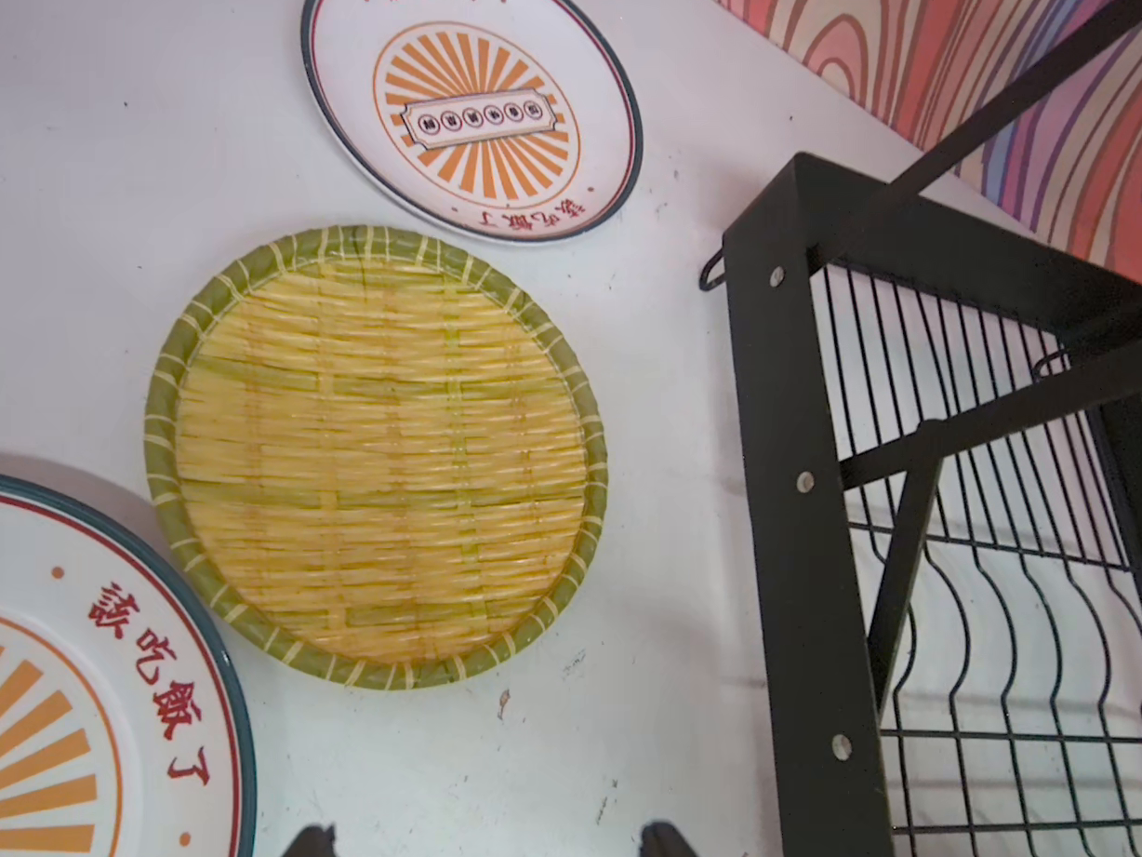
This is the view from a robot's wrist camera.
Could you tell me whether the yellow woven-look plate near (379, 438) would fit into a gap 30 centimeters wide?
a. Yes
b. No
a
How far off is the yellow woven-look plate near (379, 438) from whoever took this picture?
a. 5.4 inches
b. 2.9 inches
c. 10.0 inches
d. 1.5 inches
c
